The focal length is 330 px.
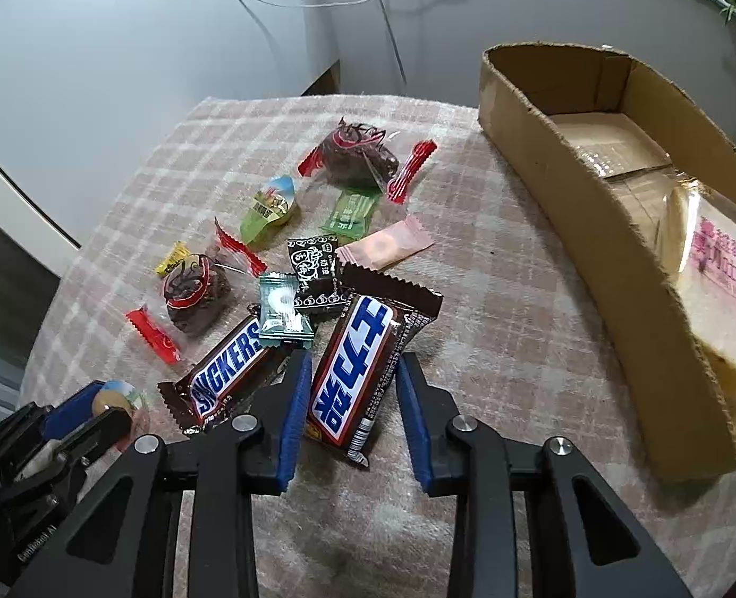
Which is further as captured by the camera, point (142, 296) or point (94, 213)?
point (94, 213)

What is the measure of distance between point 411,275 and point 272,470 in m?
0.12

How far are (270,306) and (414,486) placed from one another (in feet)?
0.34

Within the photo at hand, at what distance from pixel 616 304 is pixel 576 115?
0.18 meters

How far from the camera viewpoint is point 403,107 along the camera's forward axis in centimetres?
23.3

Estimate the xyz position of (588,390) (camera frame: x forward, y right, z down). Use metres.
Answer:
(0.123, 0.102, 0.044)

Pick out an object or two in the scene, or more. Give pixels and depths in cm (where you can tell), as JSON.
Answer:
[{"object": "teal candy", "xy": [285, 314], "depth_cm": 15.2}, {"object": "green-and-blue pack", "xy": [269, 208], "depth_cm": 18.1}, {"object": "green sachet", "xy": [351, 213], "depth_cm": 18.3}, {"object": "pink sachet", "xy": [383, 248], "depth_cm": 17.0}, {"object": "black sachet", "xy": [316, 272], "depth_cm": 16.4}, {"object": "yellow candy", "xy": [173, 259]}]

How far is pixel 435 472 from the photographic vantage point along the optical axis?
69 mm

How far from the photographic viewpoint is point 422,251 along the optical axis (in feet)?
0.56

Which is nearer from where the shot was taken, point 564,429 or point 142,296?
point 564,429

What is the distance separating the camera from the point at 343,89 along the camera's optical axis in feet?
2.16

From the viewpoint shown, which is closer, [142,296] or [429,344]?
[429,344]

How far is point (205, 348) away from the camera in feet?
0.54

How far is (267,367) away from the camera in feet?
0.47

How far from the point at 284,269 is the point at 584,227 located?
158mm

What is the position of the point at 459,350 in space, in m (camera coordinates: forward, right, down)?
(0.145, 0.042, 0.023)

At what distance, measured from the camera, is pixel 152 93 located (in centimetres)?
26.5

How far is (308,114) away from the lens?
0.819 ft
